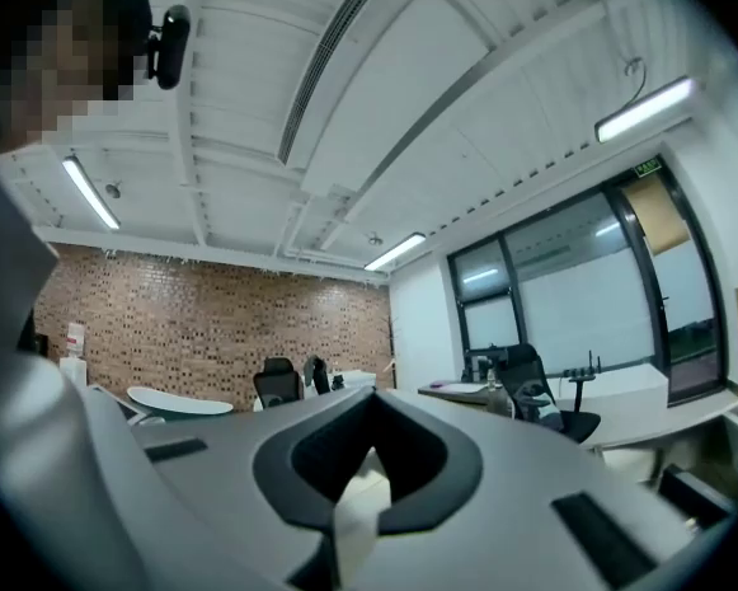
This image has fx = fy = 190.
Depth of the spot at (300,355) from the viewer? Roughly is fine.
about 3.1 m
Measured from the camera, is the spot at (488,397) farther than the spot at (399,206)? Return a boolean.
false
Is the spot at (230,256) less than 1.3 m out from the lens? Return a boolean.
false
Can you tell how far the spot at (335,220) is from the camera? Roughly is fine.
about 2.4 m
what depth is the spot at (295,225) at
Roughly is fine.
about 2.2 m
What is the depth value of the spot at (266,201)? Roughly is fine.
about 2.0 m
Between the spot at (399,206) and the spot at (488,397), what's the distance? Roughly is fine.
about 2.4 m
